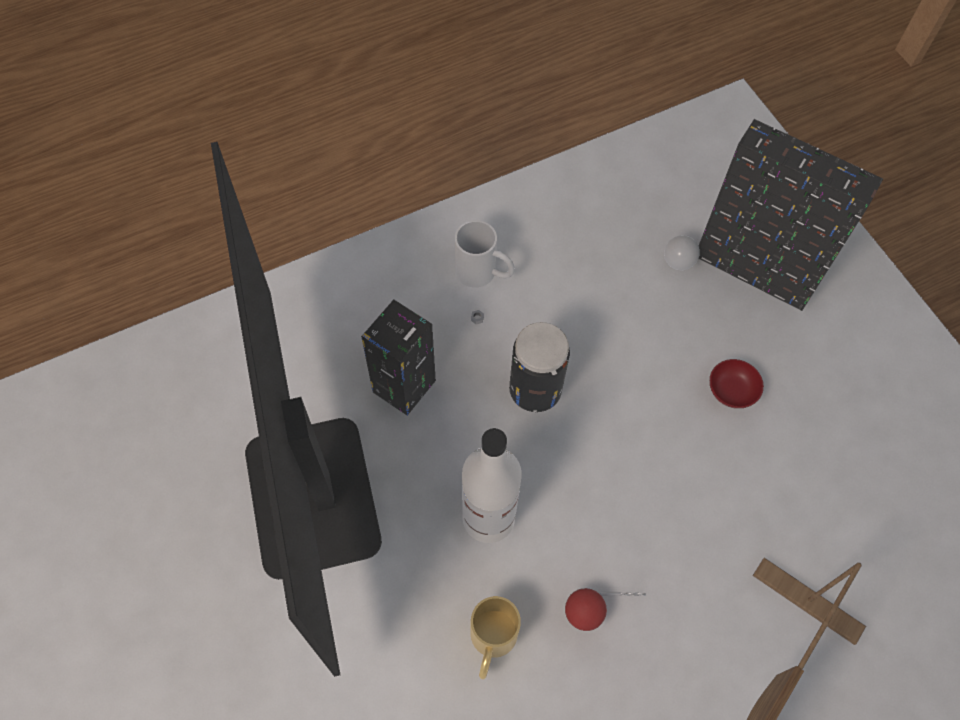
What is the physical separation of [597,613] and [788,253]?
2.015 feet

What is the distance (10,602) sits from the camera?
1.343m

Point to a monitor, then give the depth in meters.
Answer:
[295,456], 1.199 meters

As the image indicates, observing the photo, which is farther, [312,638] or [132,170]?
[132,170]

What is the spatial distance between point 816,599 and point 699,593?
0.524 ft

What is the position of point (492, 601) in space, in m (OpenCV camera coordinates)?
(0.017, 0.320, 1.290)

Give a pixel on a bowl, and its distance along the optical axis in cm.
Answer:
(736, 383), 150.3 cm

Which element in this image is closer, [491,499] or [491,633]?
[491,499]

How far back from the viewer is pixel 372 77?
2555 mm

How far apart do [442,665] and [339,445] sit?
1.151ft

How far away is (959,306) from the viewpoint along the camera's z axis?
2.269 metres

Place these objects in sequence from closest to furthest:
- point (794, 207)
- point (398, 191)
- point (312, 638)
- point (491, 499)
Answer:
point (312, 638), point (491, 499), point (794, 207), point (398, 191)

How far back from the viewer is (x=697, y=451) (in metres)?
1.456

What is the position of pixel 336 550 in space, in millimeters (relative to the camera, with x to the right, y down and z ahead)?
(-202, 269, 1372)

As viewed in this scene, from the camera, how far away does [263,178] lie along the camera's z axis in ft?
7.891

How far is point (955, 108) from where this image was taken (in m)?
2.535

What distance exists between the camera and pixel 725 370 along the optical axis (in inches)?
59.26

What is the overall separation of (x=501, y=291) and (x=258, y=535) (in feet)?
1.766

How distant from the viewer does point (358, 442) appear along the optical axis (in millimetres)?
1445
